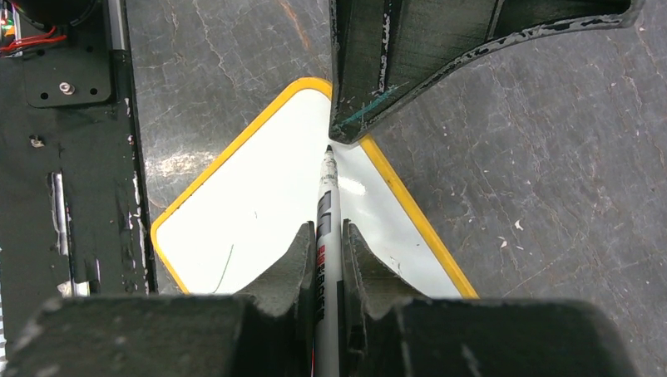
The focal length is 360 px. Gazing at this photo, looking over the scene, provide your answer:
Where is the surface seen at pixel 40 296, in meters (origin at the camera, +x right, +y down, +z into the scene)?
(-0.246, 0.091, 0.300)

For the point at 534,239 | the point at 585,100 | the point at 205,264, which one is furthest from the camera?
the point at 585,100

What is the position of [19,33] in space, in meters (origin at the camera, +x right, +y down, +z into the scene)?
(-0.282, -0.139, 0.323)

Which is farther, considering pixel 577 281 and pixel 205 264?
pixel 577 281

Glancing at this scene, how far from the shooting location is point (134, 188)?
32.2 cm

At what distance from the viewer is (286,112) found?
0.194m

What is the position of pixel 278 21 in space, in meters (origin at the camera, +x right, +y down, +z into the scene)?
(-0.055, -0.166, 0.357)

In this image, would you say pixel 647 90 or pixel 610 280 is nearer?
pixel 610 280

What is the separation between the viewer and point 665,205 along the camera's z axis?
15.15 inches

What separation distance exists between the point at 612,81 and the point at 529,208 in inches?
7.06

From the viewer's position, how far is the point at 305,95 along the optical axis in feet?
0.614

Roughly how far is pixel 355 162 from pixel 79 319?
0.162 metres

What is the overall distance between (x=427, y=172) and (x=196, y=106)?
231mm

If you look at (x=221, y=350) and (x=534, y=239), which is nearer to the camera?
(x=221, y=350)

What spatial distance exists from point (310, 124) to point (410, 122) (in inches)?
7.60

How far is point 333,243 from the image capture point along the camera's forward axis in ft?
0.391

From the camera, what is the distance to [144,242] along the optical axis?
1.050 feet

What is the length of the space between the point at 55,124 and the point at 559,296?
505 mm

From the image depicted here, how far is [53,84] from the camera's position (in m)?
0.315

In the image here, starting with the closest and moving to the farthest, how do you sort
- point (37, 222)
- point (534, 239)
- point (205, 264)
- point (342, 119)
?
point (342, 119)
point (205, 264)
point (37, 222)
point (534, 239)

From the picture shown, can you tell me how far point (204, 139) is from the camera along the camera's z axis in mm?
335

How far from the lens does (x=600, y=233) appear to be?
372mm

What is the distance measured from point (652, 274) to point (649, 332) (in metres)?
0.060
